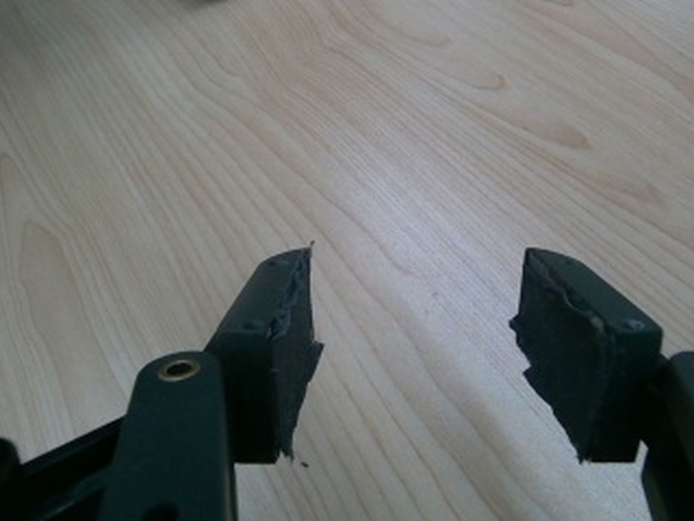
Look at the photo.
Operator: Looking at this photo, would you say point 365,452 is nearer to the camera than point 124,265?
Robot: yes
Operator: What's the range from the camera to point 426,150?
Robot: The camera is 21.0 centimetres from point 426,150.
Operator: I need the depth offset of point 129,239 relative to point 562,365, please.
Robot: Point 129,239 sits 14.4 centimetres further back.
